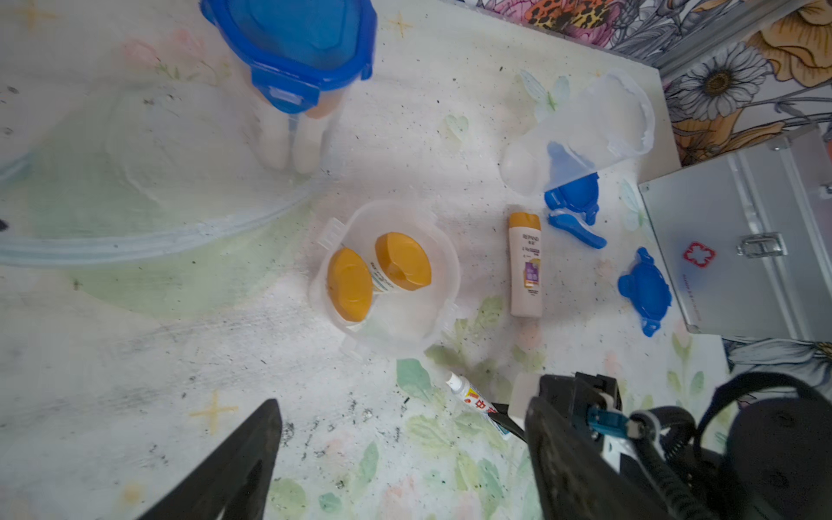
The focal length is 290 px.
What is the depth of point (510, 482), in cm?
32.0
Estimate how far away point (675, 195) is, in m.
0.461
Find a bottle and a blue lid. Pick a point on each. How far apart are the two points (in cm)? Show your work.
Bottle: at (524, 224), depth ≈ 35.8 cm
Blue lid: at (304, 44), depth ≈ 15.2 cm
Difference across the image ≈ 21.0 cm
Depth difference = 35.8 - 15.2 = 20.6 cm
Straight-line distance = √(difference across the image² + depth difference²) = √(21.0² + 20.6²) = 29.4 cm
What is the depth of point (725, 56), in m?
0.551
